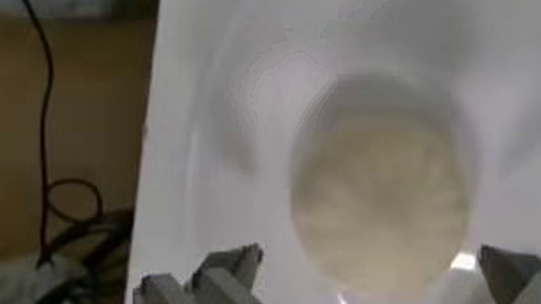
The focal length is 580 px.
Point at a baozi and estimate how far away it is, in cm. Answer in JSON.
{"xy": [379, 191], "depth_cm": 27.8}
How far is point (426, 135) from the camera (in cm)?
27.8
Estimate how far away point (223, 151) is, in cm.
26.5
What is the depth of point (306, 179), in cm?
27.7
